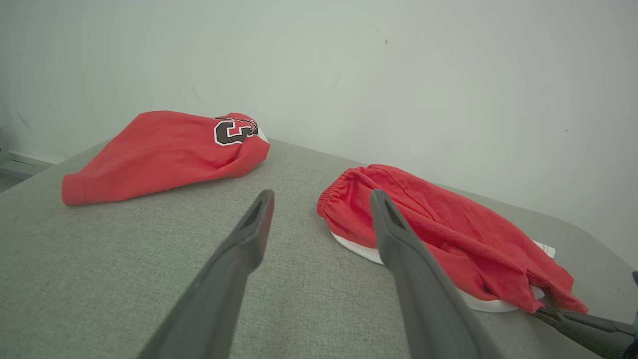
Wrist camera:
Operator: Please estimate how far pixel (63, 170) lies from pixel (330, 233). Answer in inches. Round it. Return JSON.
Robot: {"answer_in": 13}
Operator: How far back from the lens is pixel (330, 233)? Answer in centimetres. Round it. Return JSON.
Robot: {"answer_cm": 27}
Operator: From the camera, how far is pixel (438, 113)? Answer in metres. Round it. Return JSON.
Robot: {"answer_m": 0.59}
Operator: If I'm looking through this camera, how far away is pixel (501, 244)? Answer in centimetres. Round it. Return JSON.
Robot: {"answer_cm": 28}
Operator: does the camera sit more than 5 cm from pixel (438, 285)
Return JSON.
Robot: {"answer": true}
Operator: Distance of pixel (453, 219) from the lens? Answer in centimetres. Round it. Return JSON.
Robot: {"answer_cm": 28}
